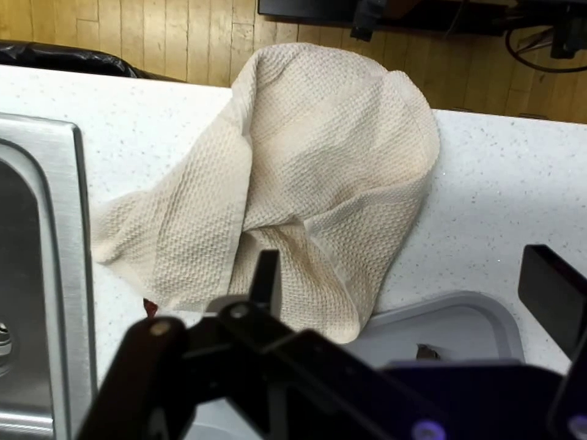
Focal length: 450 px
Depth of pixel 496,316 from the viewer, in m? 0.416 meters
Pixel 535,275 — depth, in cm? 14.5 centimeters
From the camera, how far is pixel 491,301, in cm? 41.3 centimeters
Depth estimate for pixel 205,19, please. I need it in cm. 118.0 centimeters
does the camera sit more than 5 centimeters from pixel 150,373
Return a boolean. True
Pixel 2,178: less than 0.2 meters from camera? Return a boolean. False
